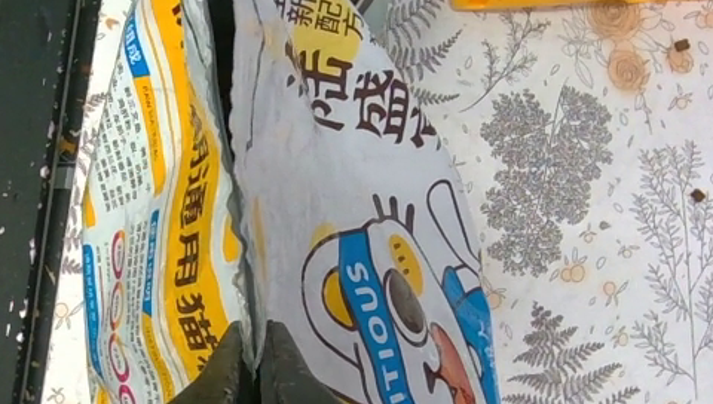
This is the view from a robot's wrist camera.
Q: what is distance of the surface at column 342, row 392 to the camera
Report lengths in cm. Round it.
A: 17 centimeters
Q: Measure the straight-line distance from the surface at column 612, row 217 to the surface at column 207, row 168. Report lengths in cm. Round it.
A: 35 centimeters
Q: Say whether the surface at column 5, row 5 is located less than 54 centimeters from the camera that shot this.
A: yes
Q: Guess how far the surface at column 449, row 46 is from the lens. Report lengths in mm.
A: 440 millimeters
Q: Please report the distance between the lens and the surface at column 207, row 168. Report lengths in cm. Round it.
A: 17 centimeters
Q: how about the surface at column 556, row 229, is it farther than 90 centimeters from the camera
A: no
